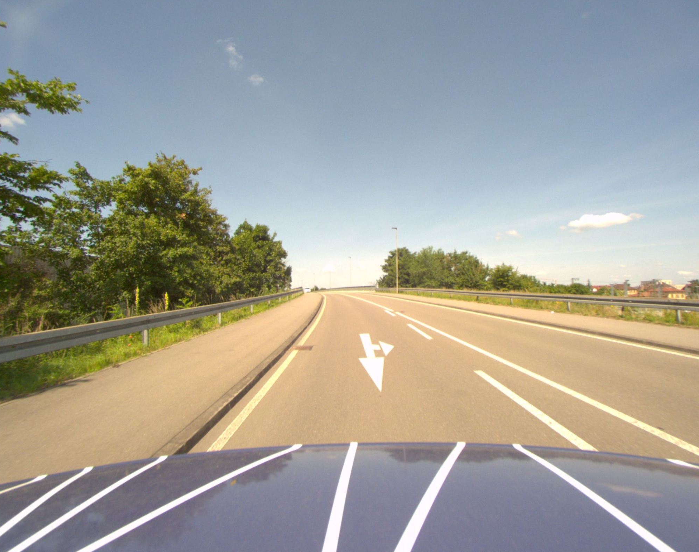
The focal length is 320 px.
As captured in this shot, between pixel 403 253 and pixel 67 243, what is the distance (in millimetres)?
48735

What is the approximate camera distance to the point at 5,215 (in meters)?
7.06

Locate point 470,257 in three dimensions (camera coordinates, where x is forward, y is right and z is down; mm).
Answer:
(32998, 12689, -1945)

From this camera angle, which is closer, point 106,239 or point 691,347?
point 691,347

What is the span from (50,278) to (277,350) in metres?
5.82

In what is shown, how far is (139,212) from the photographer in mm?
13500

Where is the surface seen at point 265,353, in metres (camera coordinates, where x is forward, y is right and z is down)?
(7.21, -1.88, 1.77)

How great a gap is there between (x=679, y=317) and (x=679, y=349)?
114 inches

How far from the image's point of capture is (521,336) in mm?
8928

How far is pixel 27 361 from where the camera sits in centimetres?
427

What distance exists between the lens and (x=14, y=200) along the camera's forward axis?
6888 mm

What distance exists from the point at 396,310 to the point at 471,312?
4.40m

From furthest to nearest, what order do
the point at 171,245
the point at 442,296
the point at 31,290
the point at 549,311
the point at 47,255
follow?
1. the point at 442,296
2. the point at 549,311
3. the point at 171,245
4. the point at 47,255
5. the point at 31,290

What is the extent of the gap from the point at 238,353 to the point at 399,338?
4.53 metres

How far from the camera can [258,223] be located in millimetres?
39685

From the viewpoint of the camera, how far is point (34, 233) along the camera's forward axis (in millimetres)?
10615

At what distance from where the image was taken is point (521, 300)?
15514 millimetres

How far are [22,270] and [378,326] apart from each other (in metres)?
9.84

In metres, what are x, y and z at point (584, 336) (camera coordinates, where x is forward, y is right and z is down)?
(8.40, 6.34, 1.63)

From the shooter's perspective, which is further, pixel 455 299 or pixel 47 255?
pixel 455 299

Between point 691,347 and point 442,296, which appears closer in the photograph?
point 691,347

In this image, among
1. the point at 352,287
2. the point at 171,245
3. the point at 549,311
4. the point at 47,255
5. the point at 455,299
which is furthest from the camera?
the point at 352,287

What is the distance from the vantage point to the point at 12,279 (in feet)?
20.3
